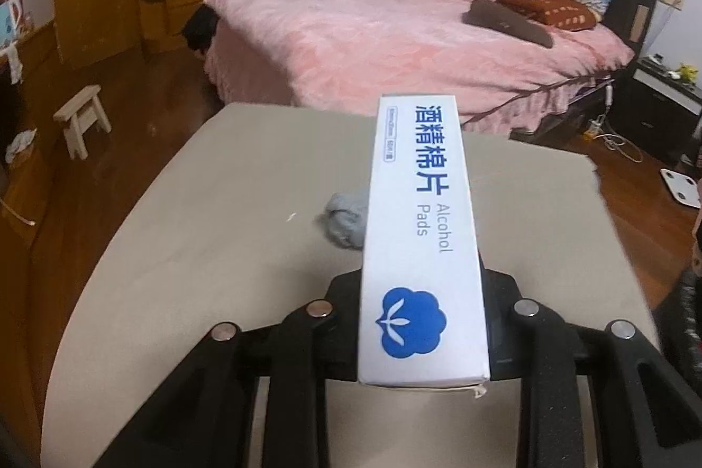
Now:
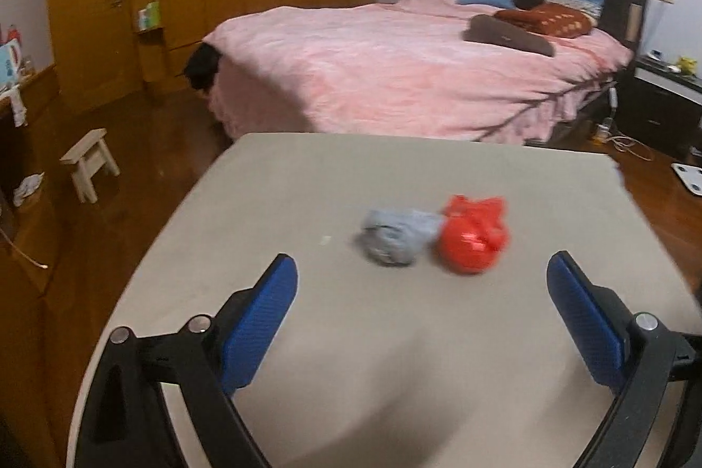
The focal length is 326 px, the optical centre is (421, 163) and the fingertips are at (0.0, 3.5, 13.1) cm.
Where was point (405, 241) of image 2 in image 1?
[362, 226]
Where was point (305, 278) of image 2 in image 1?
[268, 254]
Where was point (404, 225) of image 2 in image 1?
[362, 210]
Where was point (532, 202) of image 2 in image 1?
[503, 197]
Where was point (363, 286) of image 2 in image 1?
[320, 266]
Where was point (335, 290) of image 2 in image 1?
[294, 267]
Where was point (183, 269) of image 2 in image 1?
[159, 234]
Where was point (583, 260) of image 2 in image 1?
[543, 261]
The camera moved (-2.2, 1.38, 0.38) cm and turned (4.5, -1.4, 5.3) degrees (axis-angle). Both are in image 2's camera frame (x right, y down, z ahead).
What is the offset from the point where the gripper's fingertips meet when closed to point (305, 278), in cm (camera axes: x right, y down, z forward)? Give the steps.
Same point in image 1: (268, 254)
Lens distortion: too large to triangulate
Estimated depth ~ 25.2 cm
Right of the camera ~ -9.9 cm
Down from the camera ~ 9.8 cm
From the fingertips = (right, down, depth) - fingertips = (-9.9, 9.8, 25.2) - (0.0, 3.5, 13.1) = (-9.9, 6.3, 12.1) cm
Between the fingers? no
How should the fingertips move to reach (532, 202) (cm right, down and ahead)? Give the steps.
Same point in image 1: (503, 197)
Lens distortion: too large to triangulate
Estimated depth ~ 35.6 cm
Right of the camera ~ 12.8 cm
Down from the camera ~ 4.4 cm
From the fingertips = (right, down, depth) - fingertips = (12.8, 4.4, 35.6) - (0.0, 3.5, 13.1) = (12.8, 0.9, 22.5) cm
Between the fingers? no
